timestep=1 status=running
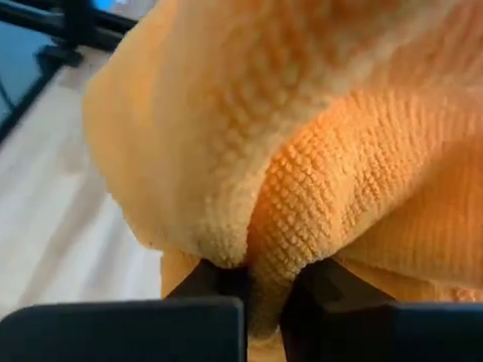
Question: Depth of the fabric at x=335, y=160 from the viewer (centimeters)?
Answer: 7.6

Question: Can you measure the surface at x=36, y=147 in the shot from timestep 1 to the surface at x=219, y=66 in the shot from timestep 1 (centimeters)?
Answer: 38.5

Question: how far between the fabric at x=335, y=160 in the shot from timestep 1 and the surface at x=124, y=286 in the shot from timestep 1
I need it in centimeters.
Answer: 29.1

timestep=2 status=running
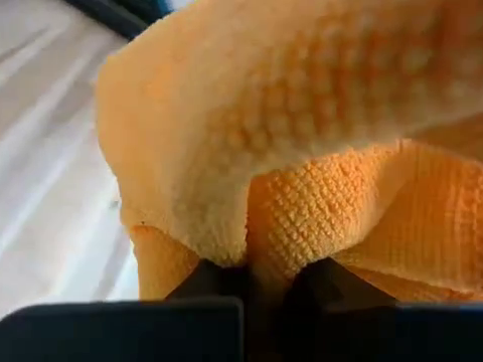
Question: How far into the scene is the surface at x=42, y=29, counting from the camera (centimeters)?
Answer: 35.3

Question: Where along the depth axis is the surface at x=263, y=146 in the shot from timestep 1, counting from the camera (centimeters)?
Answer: 6.8

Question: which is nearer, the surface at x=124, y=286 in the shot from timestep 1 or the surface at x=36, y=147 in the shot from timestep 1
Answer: surface at x=124, y=286 in the shot from timestep 1

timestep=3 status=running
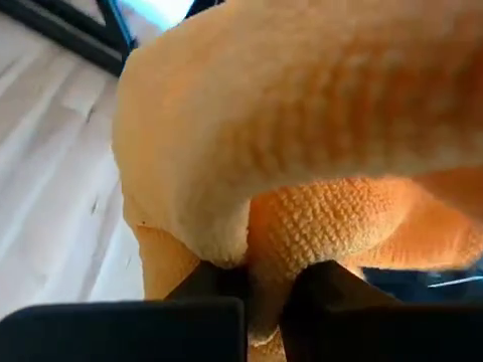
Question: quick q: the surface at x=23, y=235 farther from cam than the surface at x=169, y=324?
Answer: yes

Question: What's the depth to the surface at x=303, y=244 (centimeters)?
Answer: 7.4

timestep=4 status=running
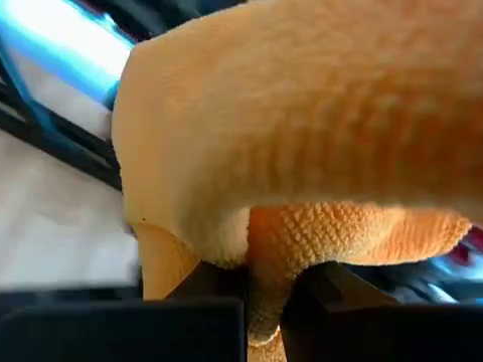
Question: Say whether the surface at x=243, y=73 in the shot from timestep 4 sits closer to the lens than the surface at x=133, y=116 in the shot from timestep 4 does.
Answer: yes

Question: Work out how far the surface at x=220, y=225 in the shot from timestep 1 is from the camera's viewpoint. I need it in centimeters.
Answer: 7.6

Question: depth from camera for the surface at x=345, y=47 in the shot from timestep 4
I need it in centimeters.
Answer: 6.1

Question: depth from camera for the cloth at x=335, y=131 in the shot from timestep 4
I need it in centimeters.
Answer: 5.8

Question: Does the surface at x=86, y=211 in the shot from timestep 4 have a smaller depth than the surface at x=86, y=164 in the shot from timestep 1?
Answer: no

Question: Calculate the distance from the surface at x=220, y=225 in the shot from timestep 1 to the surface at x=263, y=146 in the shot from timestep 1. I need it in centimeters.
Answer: 2.1

